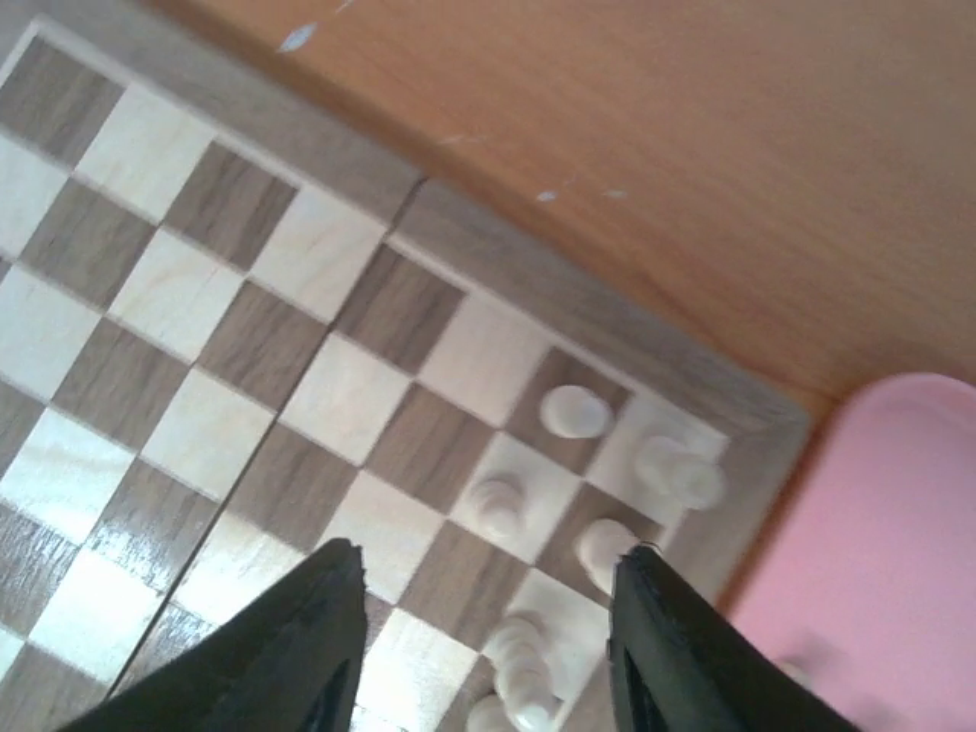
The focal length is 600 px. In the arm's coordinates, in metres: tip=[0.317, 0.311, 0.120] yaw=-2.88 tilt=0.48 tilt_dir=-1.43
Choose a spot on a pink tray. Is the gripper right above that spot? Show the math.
Pink tray: pixel (862, 590)
Spot straight below the gripper: (480, 487)
Error right in the picture ≈ 0.137 m
Error up in the picture ≈ -0.042 m
Picture right, in the arm's axes = (cos(yaw), sin(yaw)) = (cos(-2.88), sin(-2.88)) = (-0.966, -0.259)
Picture up, in the arm's axes = (-sin(yaw), cos(yaw)) = (0.259, -0.966)
Move = error right × picture right + error up × picture up = 0.137 × (-0.966, -0.259) + (-0.042) × (0.259, -0.966) = (-0.143, 0.005) m
Goal = tip + move = (0.317, 0.311) + (-0.143, 0.005) = (0.174, 0.316) m
Length of the move = √((-0.143)² + 0.005²) = 0.143 m
Lined up (within 0.02 m)? 0.143 ≥ 0.02, so no
